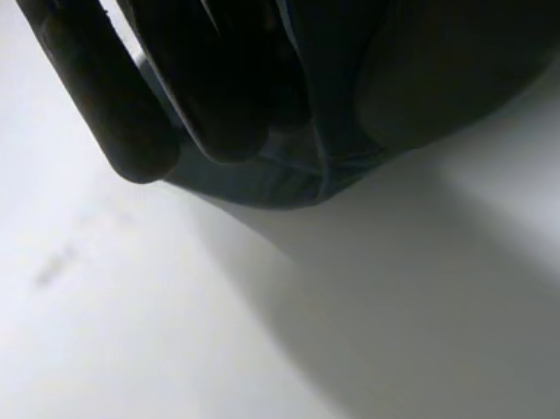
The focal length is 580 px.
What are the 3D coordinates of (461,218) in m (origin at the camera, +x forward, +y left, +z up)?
(0.192, -0.061, -0.003)

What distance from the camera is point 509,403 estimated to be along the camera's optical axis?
0.16m

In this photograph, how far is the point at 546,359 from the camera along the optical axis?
161 mm

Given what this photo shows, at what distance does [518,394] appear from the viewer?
0.16 m

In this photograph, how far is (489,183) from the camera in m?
0.19

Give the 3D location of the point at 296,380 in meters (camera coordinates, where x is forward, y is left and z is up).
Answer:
(0.196, -0.006, -0.057)

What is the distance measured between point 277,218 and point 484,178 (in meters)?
0.08

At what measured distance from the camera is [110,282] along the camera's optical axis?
271 mm

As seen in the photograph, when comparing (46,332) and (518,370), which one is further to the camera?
(46,332)

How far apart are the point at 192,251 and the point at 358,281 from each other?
0.08 meters

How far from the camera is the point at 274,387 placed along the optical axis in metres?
0.20

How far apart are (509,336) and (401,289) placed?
0.04 m

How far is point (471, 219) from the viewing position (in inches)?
7.48

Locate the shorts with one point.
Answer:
(334, 34)

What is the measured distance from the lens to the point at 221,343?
0.720 feet

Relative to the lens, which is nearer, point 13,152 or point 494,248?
point 494,248

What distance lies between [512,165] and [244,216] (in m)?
0.11

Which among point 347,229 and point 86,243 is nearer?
point 347,229
